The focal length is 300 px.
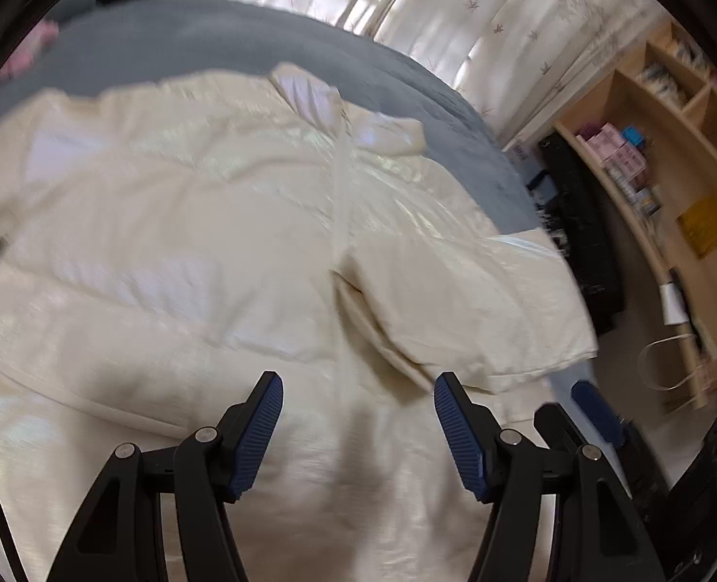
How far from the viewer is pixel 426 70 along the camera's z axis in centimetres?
89.0

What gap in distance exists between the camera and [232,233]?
0.576 feet

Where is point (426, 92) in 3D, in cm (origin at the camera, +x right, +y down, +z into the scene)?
(19.8, -57.7, 71.1)

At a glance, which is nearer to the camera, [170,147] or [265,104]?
[170,147]

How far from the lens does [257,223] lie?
0.626 feet

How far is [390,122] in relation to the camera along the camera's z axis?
1.107 ft

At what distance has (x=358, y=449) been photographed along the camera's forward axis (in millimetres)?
146

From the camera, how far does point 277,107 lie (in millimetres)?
262

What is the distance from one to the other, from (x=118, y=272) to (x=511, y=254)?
36.7cm

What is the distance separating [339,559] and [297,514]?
3.4 centimetres

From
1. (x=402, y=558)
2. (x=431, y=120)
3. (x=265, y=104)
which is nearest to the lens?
(x=402, y=558)

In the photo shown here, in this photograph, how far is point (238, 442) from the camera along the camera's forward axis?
70 mm

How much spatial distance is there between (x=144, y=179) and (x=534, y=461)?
0.804ft

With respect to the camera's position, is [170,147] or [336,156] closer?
[170,147]

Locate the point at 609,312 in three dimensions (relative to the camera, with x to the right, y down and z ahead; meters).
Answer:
(0.884, 0.063, 0.772)

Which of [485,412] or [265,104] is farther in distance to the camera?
[265,104]

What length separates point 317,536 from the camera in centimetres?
10.7

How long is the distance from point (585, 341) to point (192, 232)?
1.187 ft

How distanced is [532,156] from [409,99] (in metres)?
0.82

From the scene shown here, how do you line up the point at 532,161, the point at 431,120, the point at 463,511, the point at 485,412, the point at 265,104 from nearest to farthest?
the point at 485,412, the point at 463,511, the point at 265,104, the point at 431,120, the point at 532,161

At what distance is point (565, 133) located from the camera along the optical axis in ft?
2.87

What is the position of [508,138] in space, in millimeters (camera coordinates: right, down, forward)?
(682, -702, 1114)

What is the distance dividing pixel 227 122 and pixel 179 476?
271 millimetres
